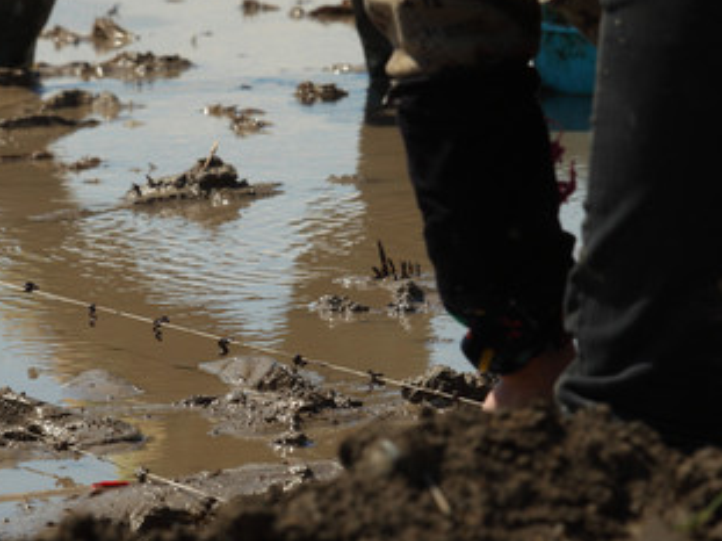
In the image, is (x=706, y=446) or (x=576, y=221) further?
(x=576, y=221)

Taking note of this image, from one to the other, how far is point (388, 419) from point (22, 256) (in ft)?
5.01

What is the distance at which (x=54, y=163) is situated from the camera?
5.64 meters

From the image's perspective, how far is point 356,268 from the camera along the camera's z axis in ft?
14.7

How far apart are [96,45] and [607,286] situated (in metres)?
5.61

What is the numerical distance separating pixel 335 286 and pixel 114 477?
4.16 ft

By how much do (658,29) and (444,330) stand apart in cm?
187

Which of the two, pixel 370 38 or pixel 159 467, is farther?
pixel 370 38

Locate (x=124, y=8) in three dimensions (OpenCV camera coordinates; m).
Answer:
(-0.99, -1.10, 8.48)

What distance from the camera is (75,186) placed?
5.36 m

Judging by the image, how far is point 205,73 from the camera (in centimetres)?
699

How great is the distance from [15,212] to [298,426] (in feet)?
6.28

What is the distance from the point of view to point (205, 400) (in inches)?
140

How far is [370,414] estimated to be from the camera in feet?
11.3

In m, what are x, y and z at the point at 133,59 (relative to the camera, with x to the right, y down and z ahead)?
(-0.80, -0.75, 7.13)

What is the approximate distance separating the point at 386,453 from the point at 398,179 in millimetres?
3318

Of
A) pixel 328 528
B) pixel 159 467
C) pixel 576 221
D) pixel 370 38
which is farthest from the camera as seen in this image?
pixel 370 38

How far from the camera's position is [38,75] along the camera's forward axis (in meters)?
6.94

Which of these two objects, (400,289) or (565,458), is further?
(400,289)

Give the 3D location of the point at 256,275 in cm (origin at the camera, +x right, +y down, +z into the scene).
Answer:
(-23, 1, 447)

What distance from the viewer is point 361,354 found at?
3852mm

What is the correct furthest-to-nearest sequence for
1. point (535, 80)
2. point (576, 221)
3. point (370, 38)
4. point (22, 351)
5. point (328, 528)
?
point (370, 38)
point (576, 221)
point (22, 351)
point (535, 80)
point (328, 528)

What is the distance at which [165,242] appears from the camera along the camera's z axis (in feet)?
15.6
